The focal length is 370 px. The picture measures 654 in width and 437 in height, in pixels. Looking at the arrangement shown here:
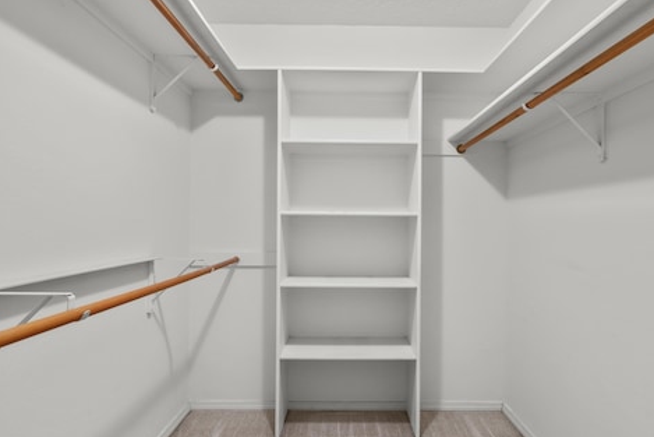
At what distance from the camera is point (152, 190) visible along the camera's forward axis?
6.42 ft

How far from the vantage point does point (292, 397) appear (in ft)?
7.71

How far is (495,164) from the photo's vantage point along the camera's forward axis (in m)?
2.32

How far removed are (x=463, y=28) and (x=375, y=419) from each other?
2509mm

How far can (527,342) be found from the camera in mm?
2007

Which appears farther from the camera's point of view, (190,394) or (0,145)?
(190,394)

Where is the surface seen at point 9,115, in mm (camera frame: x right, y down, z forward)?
(-915, -297, 1153)

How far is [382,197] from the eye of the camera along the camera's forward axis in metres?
2.33

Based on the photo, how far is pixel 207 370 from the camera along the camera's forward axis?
240 centimetres

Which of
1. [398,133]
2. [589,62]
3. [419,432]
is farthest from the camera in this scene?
[398,133]

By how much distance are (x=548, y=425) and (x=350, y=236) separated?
1455mm

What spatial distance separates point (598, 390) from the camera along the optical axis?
4.54 ft

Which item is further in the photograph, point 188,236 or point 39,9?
point 188,236

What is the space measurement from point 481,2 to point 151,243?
2228 mm

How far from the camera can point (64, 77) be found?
1.36m

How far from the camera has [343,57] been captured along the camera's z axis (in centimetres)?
236

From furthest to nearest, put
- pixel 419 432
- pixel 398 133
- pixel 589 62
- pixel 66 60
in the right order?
pixel 398 133, pixel 419 432, pixel 66 60, pixel 589 62

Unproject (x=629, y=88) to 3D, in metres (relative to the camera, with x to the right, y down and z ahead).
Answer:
(1.11, -0.48, 1.28)

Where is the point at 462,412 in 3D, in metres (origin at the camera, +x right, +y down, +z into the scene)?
(0.88, 1.25, 2.27)

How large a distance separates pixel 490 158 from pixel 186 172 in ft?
6.35

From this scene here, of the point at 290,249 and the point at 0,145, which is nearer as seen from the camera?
the point at 0,145

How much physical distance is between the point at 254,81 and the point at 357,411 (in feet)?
6.98

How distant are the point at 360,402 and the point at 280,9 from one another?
2.47 m
